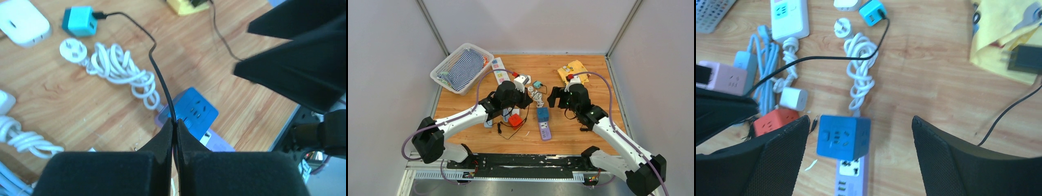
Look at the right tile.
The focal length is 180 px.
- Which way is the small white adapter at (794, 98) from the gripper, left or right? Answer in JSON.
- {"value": "left"}
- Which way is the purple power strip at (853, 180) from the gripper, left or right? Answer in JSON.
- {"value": "left"}
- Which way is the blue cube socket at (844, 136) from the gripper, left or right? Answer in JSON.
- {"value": "left"}
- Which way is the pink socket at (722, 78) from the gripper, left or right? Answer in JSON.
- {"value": "left"}
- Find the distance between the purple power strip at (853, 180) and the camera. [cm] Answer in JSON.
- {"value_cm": 29.0}
